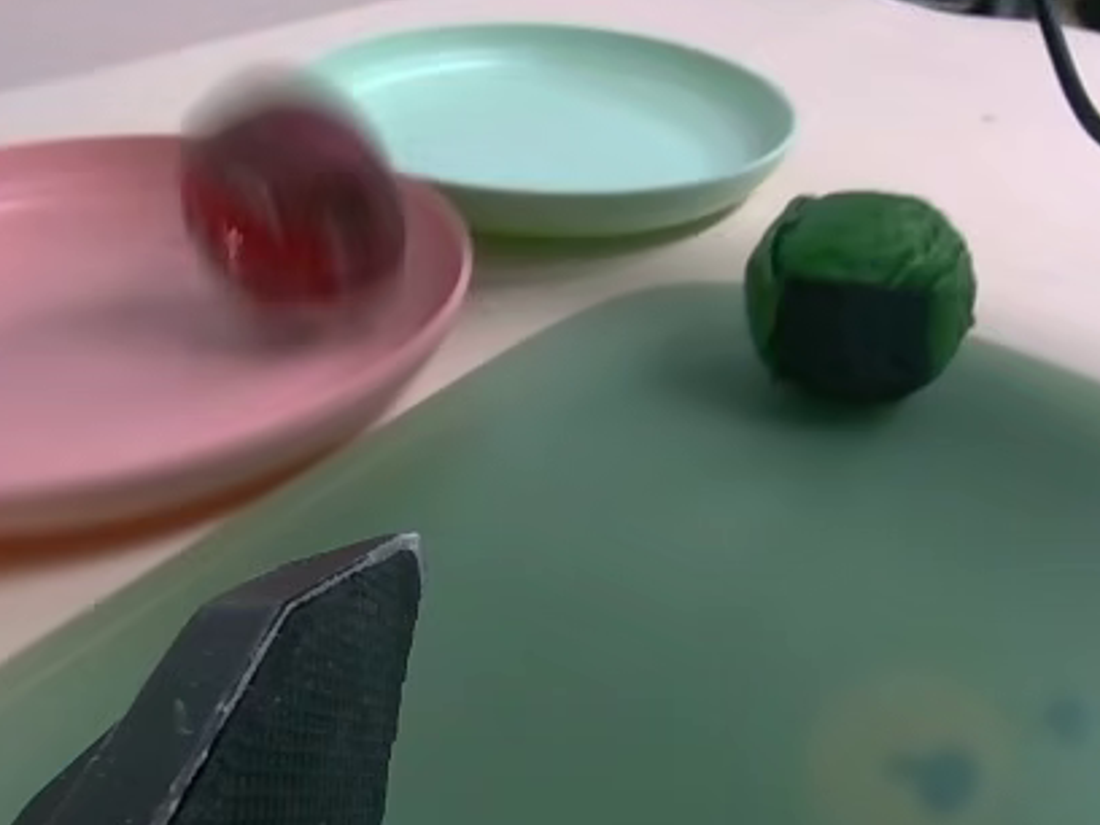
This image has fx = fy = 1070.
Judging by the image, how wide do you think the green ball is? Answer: It measures about 5.7 centimeters.
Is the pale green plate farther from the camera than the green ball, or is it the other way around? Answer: The pale green plate.
